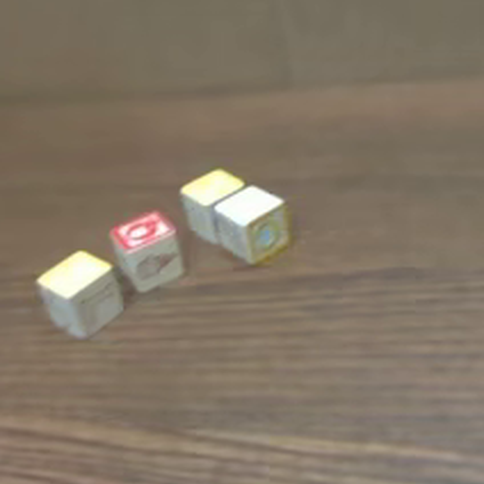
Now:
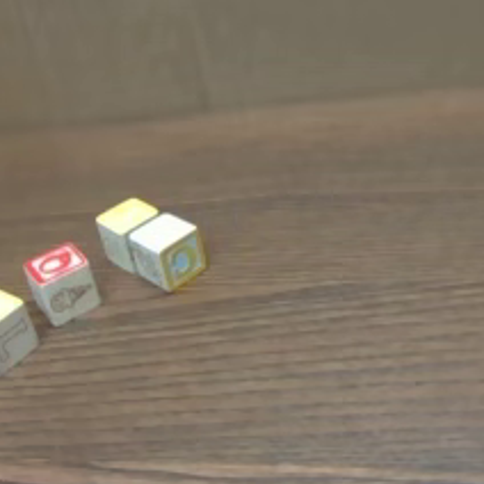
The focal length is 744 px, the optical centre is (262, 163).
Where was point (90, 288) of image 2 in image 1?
[175, 257]
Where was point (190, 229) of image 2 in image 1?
[276, 203]
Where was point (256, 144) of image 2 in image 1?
[340, 123]
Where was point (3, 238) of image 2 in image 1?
[91, 204]
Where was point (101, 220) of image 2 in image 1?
[186, 190]
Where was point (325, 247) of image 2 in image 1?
[412, 229]
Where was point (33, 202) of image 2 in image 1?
[116, 171]
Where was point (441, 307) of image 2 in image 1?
out of view
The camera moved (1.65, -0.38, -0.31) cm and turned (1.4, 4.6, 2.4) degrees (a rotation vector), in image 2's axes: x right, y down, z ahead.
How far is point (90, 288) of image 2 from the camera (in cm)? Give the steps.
Same point in image 1: (175, 257)
Lens distortion: small
Without the rotation = (175, 257) rotated by (-1.4, -4.6, -2.4) degrees = (118, 282)
Parallax in x = 118 - 90 = 28 px
Pixels from centre = 118 - 262 = -144 px
Depth = (focal length * move right - pixels from centre * move ahead) / parallax = (744 * 1.65 - (-144) * (-0.31)) / 28 = (1227.6 - 44.64) / 28 = 1182.96 / 28 = 42.2 cm
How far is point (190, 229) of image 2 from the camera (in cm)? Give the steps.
Same point in image 1: (276, 203)
Lens distortion: small
Without the rotation = (276, 203) rotated by (-1.4, -4.6, -2.4) degrees = (218, 222)
Parallax in x = 218 - 190 = 28 px
Pixels from centre = 218 - 262 = -44 px
Depth = (focal length * move right - pixels from centre * move ahead) / parallax = (744 * 1.65 - (-44) * (-0.31)) / 28 = (1227.6 - 13.64) / 28 = 1213.96 / 28 = 43.4 cm
